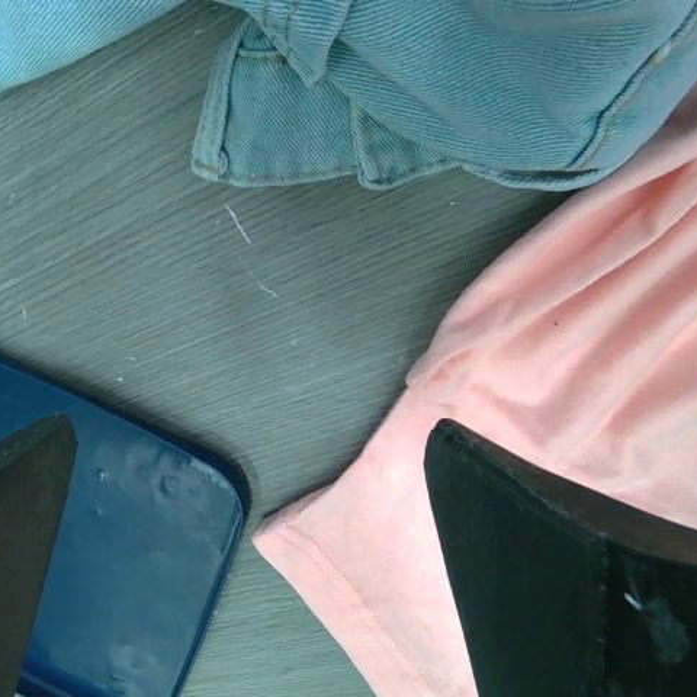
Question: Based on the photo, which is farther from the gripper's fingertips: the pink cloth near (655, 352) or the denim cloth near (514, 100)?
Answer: The pink cloth

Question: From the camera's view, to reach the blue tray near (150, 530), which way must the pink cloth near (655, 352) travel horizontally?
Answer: Left

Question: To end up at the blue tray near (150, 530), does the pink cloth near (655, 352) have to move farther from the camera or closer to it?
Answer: Farther

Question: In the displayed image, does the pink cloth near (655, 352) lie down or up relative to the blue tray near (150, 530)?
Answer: Up

